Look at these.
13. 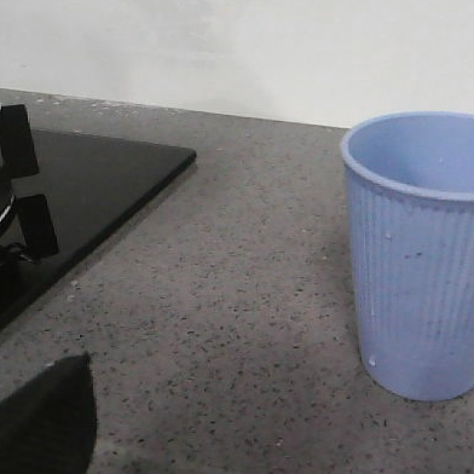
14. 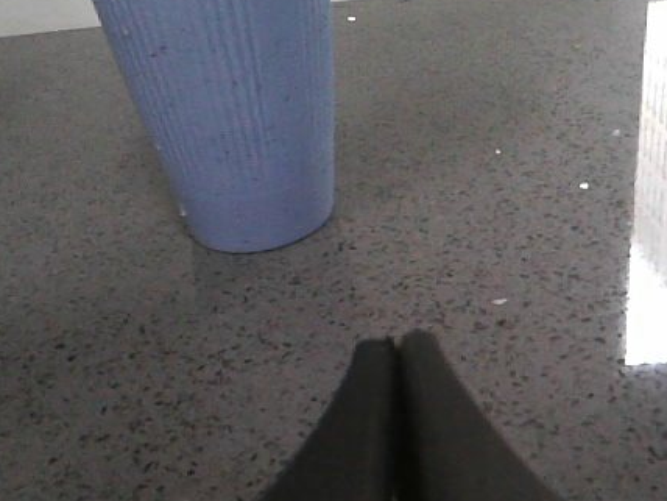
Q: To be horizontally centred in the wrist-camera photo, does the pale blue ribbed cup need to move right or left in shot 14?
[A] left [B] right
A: B
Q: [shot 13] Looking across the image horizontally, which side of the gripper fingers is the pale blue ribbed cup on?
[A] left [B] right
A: B
